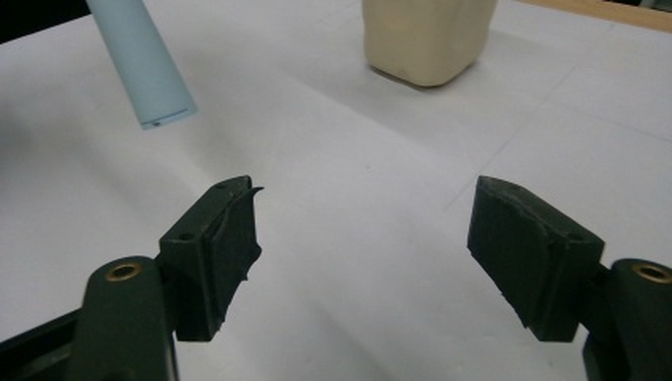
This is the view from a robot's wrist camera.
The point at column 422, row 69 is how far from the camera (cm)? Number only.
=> 25.1
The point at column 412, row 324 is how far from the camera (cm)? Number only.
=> 15.5
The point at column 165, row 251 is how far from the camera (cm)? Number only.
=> 7.0
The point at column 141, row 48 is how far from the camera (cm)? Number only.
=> 16.2
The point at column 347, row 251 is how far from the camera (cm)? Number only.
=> 18.3
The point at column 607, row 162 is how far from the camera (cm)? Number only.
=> 20.6
